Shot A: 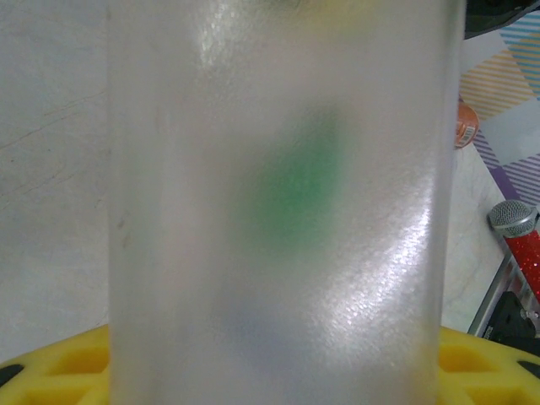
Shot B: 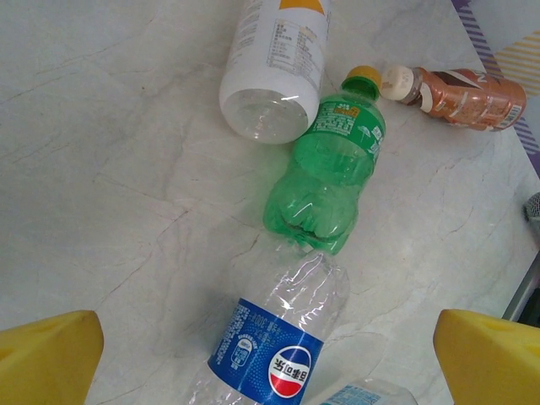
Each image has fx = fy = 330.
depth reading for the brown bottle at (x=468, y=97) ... 33 centimeters
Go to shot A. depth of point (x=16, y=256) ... 19 centimeters
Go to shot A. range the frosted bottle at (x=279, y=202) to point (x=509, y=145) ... 66 centimeters
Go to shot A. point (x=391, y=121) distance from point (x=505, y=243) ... 55 centimeters
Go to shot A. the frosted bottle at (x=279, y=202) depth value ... 6 centimeters
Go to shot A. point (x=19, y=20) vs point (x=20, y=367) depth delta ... 17 centimeters
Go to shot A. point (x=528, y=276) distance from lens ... 46 centimeters
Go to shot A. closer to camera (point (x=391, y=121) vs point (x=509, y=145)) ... point (x=391, y=121)
